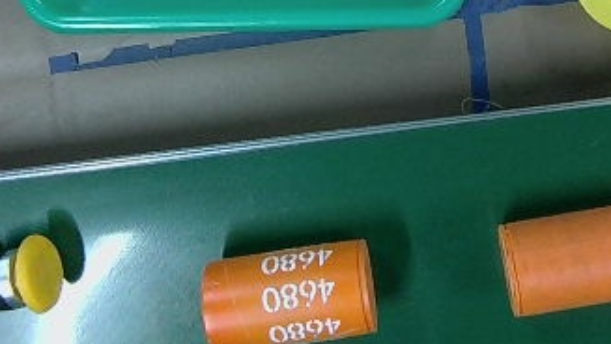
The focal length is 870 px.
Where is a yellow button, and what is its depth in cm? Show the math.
Pixel: (36, 262)
Edges: (38, 236), (38, 311)
Size in pixels = 311 − 236 = 75 px
True size ≈ 3.7 cm
Distance = focal length × true size ÷ size in pixels = 870 × 3.7 ÷ 75 = 42.9 cm
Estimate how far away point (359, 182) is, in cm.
44.8
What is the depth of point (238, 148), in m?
0.449
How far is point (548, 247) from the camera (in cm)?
42.4
